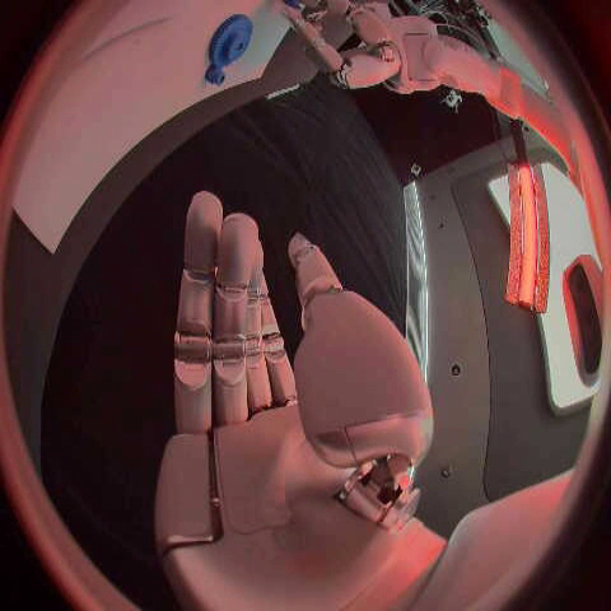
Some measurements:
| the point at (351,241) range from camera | 3.6 ft. |
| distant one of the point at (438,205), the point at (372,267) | The point at (438,205). |
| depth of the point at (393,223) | 6.1 ft. |
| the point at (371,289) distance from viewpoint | 4.0 ft. |
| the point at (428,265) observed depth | 6.0 ft. |
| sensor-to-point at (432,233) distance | 6.2 ft. |
